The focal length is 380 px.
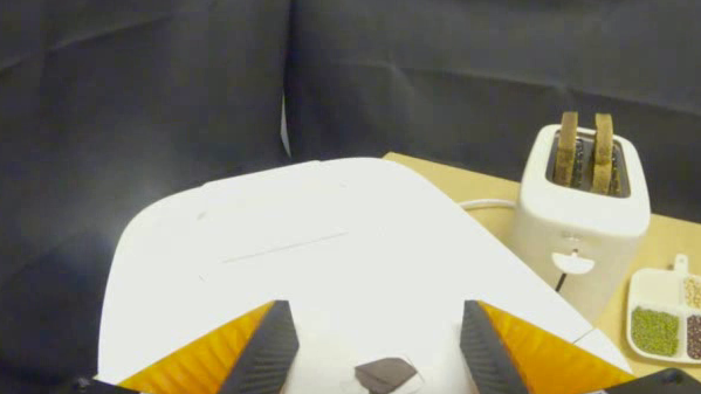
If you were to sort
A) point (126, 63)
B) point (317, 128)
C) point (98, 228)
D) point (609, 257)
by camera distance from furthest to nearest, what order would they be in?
point (317, 128), point (98, 228), point (126, 63), point (609, 257)

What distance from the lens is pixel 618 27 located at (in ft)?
1.502

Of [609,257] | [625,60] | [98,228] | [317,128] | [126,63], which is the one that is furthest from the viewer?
[317,128]

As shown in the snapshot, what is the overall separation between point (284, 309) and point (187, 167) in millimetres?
756

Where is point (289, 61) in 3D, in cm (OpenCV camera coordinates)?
(-15.5, -37.4, 85.6)

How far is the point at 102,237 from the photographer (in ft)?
2.313

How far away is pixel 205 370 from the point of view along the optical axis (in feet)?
0.339

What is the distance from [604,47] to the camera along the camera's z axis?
49.3 cm

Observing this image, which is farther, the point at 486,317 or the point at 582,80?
the point at 582,80

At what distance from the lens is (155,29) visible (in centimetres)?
61.1

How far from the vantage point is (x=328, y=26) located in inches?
29.61

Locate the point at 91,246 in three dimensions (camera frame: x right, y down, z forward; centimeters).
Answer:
(-58.0, 14.3, 69.0)

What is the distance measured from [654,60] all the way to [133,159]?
104.2 cm

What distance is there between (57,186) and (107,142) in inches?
5.99

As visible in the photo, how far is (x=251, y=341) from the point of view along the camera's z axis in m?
0.124

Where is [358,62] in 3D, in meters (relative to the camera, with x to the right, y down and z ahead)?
(0.015, -0.330, 0.762)

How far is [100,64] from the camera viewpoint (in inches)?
22.00

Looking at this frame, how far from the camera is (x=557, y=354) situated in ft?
0.336

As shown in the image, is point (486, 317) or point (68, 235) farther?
point (68, 235)

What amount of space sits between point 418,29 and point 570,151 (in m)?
0.458

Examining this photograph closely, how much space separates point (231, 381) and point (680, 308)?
1.642ft

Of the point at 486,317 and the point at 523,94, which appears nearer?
the point at 486,317

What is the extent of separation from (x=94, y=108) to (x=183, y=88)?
0.680 feet
